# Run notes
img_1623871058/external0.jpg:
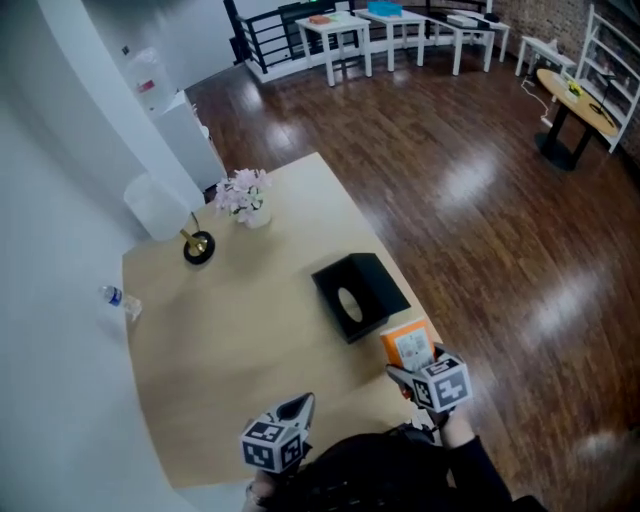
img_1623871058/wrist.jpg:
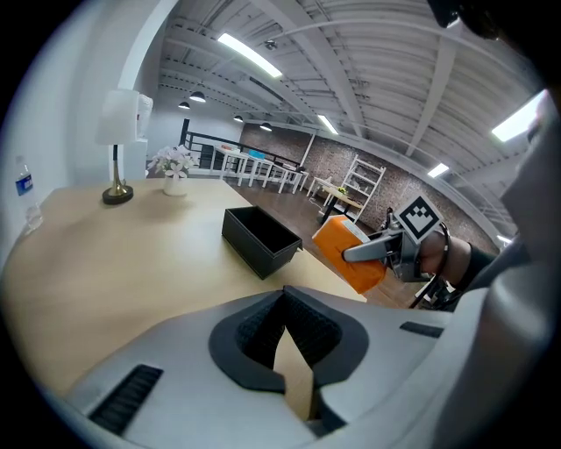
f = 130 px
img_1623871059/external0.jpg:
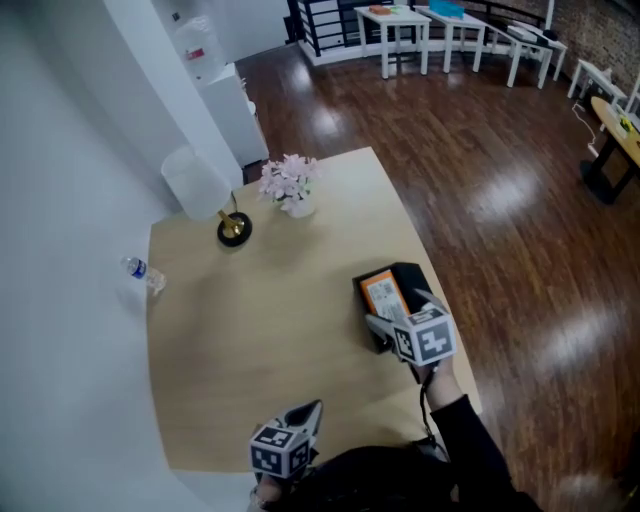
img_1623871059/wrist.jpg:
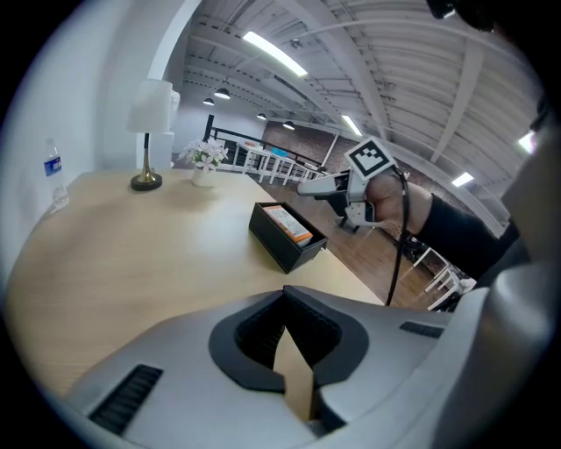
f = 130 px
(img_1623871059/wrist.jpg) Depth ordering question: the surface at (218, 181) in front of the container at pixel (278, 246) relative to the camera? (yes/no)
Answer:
no
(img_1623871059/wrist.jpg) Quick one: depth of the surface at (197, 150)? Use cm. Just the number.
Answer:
41.9
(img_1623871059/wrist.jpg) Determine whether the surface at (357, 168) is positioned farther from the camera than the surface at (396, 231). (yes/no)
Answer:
no
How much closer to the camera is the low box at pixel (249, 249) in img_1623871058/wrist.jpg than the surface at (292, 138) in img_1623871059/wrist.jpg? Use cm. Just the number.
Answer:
489.2
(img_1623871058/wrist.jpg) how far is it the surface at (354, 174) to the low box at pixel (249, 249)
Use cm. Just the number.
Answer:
500.9
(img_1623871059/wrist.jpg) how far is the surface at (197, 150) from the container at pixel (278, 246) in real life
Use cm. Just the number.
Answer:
47.2
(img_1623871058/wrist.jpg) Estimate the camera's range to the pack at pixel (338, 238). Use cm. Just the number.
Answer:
24.7
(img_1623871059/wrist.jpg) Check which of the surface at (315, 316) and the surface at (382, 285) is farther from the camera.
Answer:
surface at (382, 285)
